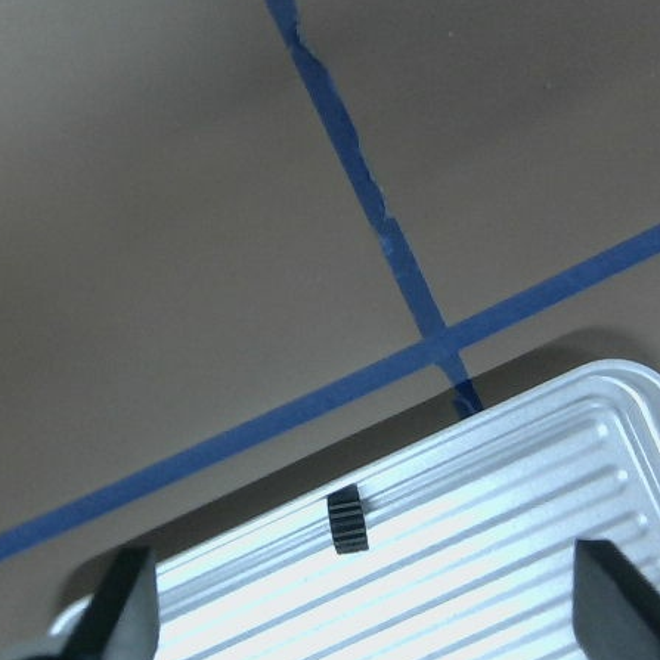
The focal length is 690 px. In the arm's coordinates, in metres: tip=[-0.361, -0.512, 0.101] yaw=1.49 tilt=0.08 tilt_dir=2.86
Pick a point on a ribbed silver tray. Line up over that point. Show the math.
Ribbed silver tray: at (544, 520)
Where the gripper would land: (338, 454)
Offset right in the image: about 0.078 m
Offset up in the image: about -0.027 m
Image right, in the arm's axes = (cos(yaw), sin(yaw)) = (cos(1.49), sin(1.49)) = (0.081, 0.997)
Image up, in the arm's axes = (-sin(yaw), cos(yaw)) = (-0.997, 0.081)
Move = offset right * image right + offset up * image up = 0.078 * (0.081, 0.997) + (-0.027) * (-0.997, 0.081) = (0.033, 0.076) m
New position = tip + move = (-0.361, -0.512) + (0.033, 0.076) = (-0.328, -0.436) m
Distance to move = sqrt(0.033^2 + 0.076^2) = 0.083 m
Lined up already (within 0.02 m)? 0.083 >= 0.02, so no
